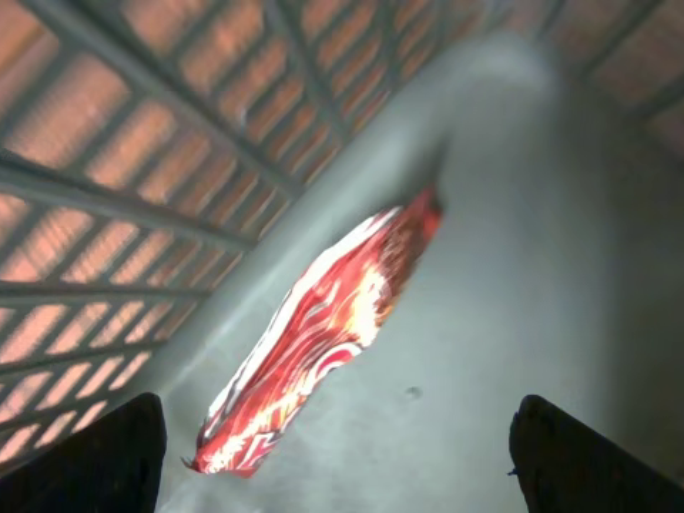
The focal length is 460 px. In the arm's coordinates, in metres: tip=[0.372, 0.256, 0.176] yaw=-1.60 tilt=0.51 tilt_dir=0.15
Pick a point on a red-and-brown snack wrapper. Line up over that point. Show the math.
Red-and-brown snack wrapper: at (241, 425)
Spot straight below the gripper: (361, 334)
Offset right in the picture ≈ -0.063 m
Offset up in the picture ≈ -0.049 m
Picture right, in the arm's axes = (cos(yaw), sin(yaw)) = (cos(-1.60), sin(-1.60)) = (-0.029, -1.000)
Picture up, in the arm's axes = (-sin(yaw), cos(yaw)) = (1.000, -0.029)
Move = offset right · picture right + offset up · picture up = -0.063 · (-0.029, -1.000) + (-0.049) · (1.000, -0.029) = (-0.047, 0.064) m
Goal = tip + move = (0.372, 0.256) + (-0.047, 0.064) = (0.325, 0.320) m
Distance to move = √((-0.047)² + 0.064²) = 0.079 m
Lined up before moving (within 0.02 m)? 0.079 ≥ 0.02, so no
